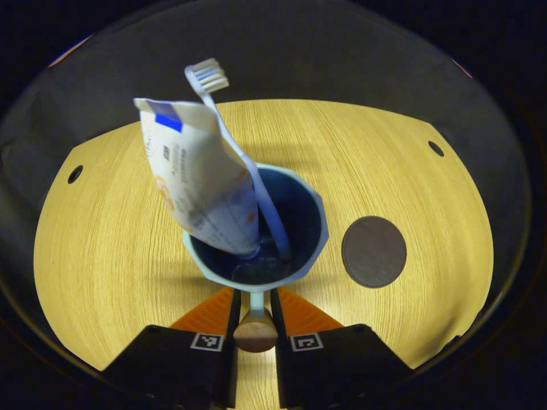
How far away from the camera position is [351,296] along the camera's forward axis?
192mm

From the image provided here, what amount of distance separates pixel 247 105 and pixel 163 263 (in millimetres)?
392

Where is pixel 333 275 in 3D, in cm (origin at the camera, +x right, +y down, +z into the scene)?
(7.8, 10.0, 20.6)

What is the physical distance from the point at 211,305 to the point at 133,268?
7.13 inches

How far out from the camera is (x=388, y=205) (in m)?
0.261

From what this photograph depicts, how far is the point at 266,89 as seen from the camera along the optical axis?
0.291 meters

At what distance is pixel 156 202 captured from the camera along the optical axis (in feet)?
0.781

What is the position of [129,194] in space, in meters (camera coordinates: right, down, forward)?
(-0.246, -0.023, 0.240)

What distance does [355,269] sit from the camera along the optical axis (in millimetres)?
207

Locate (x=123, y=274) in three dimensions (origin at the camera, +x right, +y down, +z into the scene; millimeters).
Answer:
(-214, 116, 178)

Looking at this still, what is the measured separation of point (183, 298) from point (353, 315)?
0.220 metres

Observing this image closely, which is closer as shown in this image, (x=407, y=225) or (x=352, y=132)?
(x=407, y=225)

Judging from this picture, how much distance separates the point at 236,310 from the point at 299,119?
38.2 centimetres

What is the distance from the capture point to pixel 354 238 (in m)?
0.227

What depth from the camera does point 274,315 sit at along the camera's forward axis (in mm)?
92

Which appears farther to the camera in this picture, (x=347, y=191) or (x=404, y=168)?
(x=404, y=168)

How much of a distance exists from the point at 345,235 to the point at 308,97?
1.038 feet

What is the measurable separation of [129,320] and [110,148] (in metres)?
0.432

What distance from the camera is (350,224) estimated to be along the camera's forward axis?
0.787 ft

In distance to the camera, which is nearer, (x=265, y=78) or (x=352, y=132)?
(x=265, y=78)

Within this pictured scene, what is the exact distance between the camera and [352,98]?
0.314 m
